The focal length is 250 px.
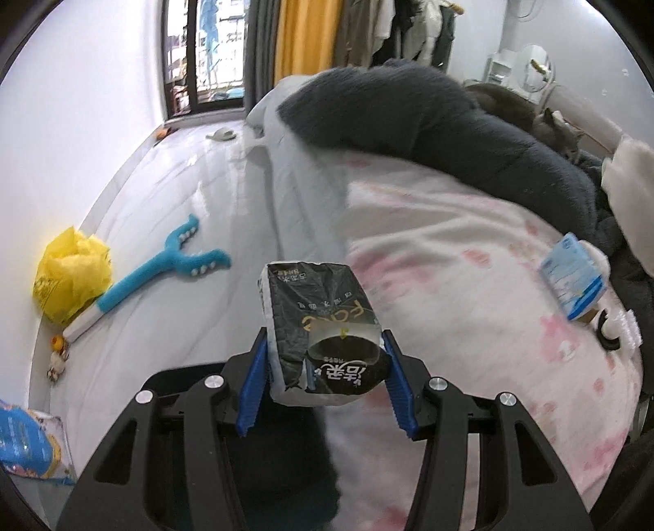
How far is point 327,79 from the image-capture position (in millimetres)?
231

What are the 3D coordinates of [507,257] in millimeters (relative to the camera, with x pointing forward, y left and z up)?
(194, -172, 13)

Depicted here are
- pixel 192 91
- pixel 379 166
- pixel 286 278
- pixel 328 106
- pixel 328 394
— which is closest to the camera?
pixel 328 394

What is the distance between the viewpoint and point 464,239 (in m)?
0.195

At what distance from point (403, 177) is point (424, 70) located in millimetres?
152

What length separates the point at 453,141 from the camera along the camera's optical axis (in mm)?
266

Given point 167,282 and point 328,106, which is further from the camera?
point 167,282

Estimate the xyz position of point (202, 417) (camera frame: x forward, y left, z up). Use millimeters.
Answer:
(56, 35, -42)

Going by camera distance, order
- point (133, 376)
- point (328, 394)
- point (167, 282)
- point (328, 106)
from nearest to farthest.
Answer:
point (328, 394) < point (328, 106) < point (133, 376) < point (167, 282)

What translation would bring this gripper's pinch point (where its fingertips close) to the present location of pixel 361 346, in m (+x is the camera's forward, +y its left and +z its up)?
(-0.027, -0.016, 0.002)

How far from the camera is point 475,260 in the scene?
0.596 ft

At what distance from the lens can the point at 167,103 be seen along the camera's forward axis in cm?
142.8

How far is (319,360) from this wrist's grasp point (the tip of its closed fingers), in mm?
32

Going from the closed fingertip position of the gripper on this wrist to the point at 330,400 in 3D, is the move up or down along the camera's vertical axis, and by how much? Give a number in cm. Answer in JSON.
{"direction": "down", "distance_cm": 2.1}

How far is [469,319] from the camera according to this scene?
0.146 metres

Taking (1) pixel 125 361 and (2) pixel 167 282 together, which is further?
(2) pixel 167 282

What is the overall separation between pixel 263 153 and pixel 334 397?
1355mm

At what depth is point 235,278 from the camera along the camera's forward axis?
2.268 feet

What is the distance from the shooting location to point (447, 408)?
2.47 inches

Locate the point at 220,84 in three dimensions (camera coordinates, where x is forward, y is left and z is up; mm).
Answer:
(2125, 1219, 2160)

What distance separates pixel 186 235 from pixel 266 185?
41.6cm

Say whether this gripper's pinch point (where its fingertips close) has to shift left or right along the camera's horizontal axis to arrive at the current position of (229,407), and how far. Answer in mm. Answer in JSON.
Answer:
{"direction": "left", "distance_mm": 29}

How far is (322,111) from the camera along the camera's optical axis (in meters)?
0.251

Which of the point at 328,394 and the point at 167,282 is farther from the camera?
the point at 167,282

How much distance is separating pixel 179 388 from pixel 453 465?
314 millimetres

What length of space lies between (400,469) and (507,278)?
171 millimetres

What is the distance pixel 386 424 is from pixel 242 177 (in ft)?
3.703
